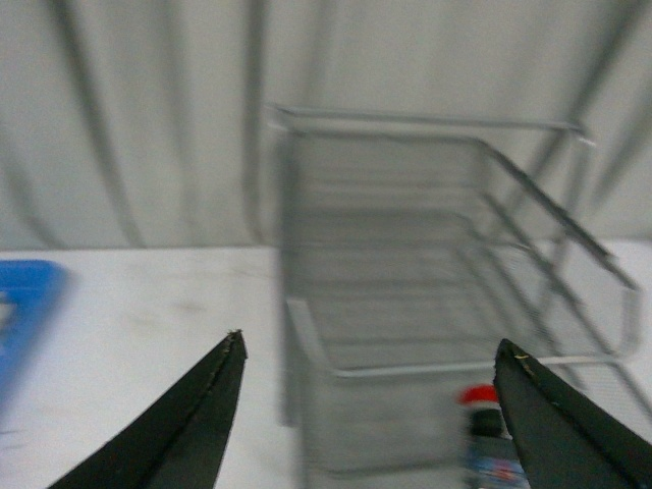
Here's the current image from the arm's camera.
The distance between the camera and the rack seen at column 428, row 307 comes out to 508 mm.
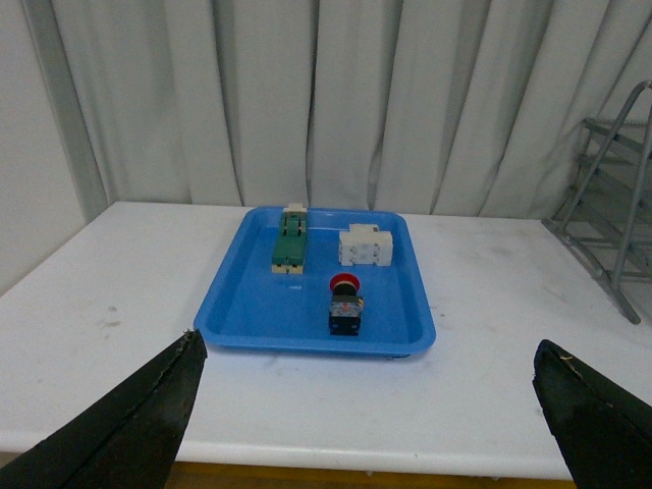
The distance between the camera and the blue tray seen at column 239, row 307 comes out to 519 mm.
